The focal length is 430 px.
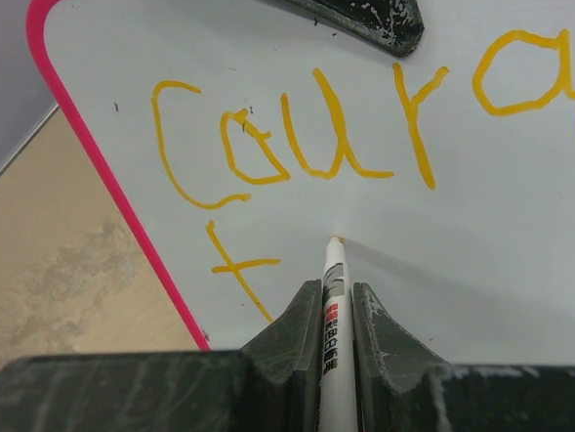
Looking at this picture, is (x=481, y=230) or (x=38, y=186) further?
(x=38, y=186)

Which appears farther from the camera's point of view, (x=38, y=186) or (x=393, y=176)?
(x=38, y=186)

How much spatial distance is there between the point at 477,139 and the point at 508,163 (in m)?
0.016

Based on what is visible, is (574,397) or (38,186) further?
(38,186)

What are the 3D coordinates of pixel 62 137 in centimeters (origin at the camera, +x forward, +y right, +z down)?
(51.3, -25.0, -8.8)

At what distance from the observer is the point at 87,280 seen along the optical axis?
0.420 metres

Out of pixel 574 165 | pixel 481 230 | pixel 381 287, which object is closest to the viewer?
pixel 574 165

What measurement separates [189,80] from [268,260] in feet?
0.269

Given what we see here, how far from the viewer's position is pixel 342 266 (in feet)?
0.502

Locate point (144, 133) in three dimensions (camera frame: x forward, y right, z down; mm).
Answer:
(175, -55, -32)

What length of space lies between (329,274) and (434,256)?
0.059 meters

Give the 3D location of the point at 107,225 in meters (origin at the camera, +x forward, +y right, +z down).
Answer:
(0.436, -0.172, 0.009)

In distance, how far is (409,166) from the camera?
0.161m

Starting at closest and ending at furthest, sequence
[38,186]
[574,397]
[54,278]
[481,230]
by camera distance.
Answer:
[574,397]
[481,230]
[54,278]
[38,186]

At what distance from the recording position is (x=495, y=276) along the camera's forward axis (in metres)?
0.179

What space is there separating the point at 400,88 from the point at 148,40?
0.091m

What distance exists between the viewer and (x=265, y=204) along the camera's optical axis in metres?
0.181

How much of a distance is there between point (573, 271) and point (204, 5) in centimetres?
18.2

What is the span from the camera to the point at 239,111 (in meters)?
0.163

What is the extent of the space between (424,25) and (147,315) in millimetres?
331

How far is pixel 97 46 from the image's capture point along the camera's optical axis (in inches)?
6.37

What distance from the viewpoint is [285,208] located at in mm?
180

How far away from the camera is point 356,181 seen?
0.552 feet
